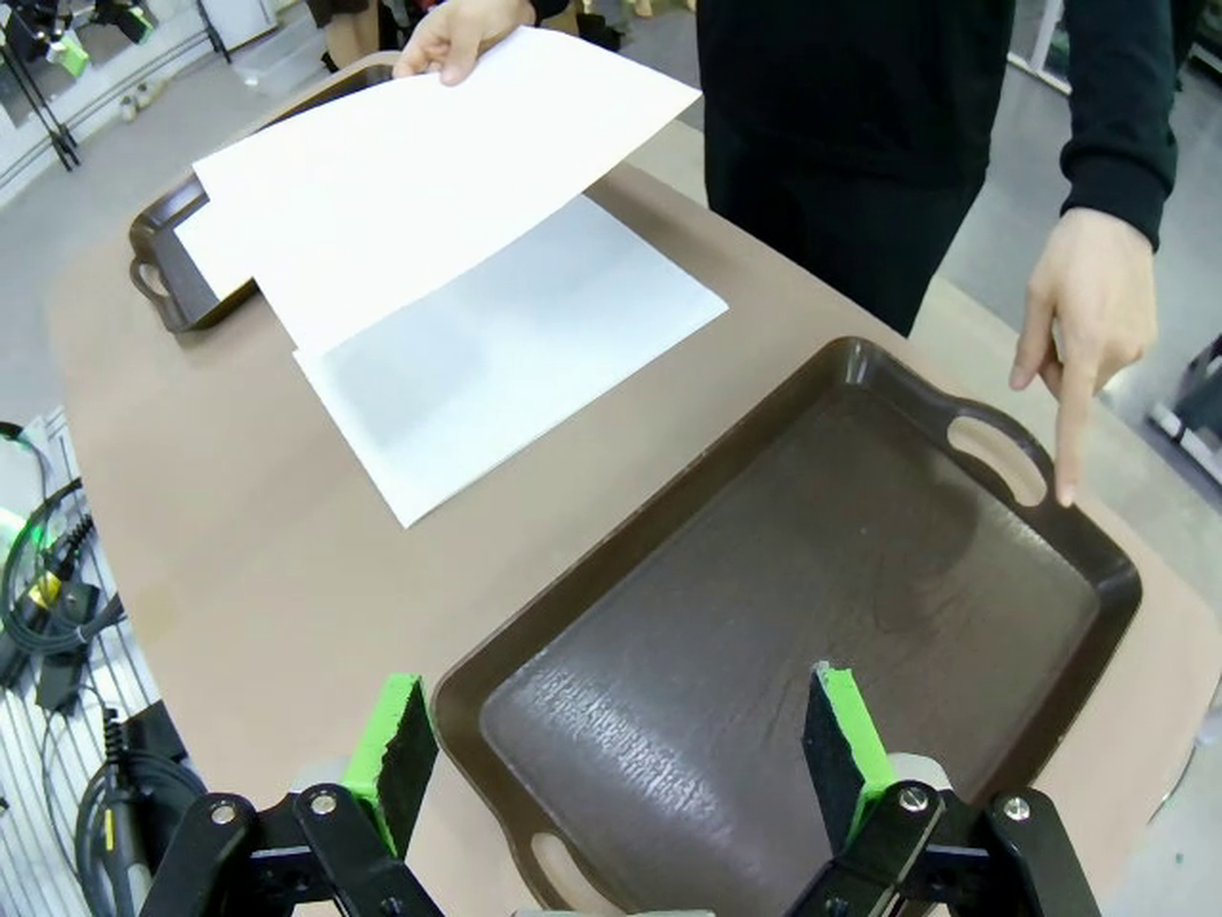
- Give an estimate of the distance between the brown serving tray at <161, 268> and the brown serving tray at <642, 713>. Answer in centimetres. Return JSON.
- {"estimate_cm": 68.6}
